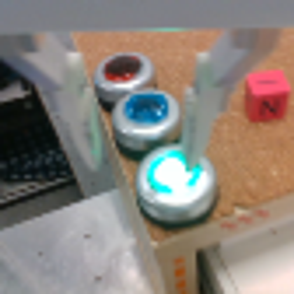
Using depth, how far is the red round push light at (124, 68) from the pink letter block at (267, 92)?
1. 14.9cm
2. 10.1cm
1.
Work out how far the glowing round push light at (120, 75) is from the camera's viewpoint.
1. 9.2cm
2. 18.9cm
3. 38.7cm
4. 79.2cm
3.
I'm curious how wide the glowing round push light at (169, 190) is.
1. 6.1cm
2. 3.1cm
1.
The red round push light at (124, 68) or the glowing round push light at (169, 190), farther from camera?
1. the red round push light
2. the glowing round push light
1.
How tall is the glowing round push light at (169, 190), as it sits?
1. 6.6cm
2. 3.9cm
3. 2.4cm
2.
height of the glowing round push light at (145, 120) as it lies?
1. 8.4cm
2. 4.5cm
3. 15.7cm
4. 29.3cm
2.
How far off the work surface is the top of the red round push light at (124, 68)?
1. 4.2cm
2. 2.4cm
1.
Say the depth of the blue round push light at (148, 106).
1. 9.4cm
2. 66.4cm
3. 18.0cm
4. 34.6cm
4.
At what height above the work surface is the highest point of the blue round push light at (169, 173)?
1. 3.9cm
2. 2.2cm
1.
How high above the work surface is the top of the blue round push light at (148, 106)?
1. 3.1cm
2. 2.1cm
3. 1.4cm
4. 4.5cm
4.
